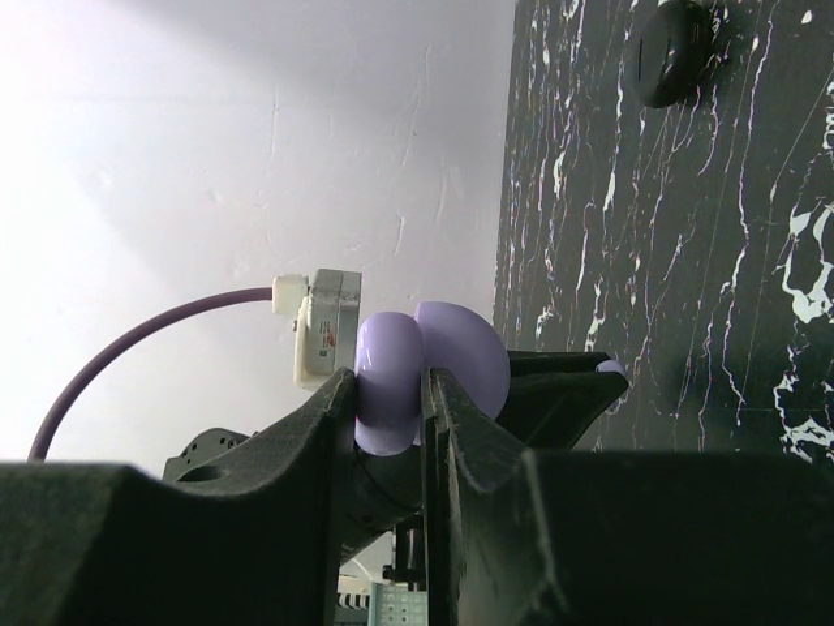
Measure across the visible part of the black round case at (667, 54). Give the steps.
True span ≈ 3.9 cm
Opposite edges: (633, 54), (710, 54)
Span in pixels = 710 − 633 = 77 px
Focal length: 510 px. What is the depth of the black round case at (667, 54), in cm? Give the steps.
Distance from the camera = focal length × true span / span in pixels = 510 × 3.9 / 77 = 25.8 cm
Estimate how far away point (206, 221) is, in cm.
74.3
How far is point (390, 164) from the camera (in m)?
0.731
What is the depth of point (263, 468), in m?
0.074
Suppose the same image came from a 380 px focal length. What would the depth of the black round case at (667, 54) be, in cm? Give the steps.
Distance from the camera = focal length × true span / span in pixels = 380 × 3.9 / 77 = 19.2 cm
